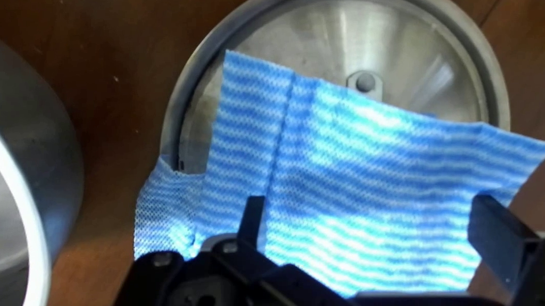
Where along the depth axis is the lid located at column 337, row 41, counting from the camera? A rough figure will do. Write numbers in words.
One hundred eighty-six millimetres
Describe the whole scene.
A blue and white striped cloth lies over part of a round metal lid on a brown wooden surface. Part of a metal pot is visible at the left, and black gripper parts reach in from the bottom and right.
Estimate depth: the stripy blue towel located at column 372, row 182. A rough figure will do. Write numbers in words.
One hundred sixty-eight millimetres
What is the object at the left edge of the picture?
a metal pot
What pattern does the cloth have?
wavy blue and white stripes
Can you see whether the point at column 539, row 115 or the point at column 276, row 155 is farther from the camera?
The point at column 539, row 115
